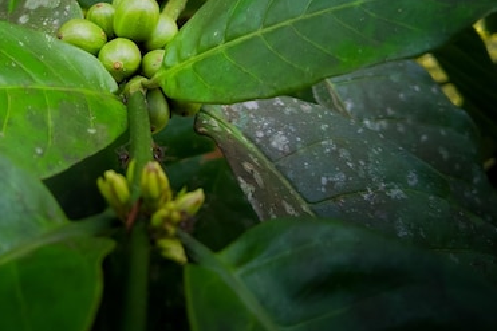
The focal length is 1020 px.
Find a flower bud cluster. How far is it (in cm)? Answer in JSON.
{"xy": [154, 205], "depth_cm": 23.5}
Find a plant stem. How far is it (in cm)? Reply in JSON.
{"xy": [138, 137], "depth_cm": 26.4}
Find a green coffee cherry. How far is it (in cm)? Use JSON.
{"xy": [135, 16], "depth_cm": 29.8}
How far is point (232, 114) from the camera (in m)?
0.304
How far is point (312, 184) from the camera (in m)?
0.285
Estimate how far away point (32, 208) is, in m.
0.229
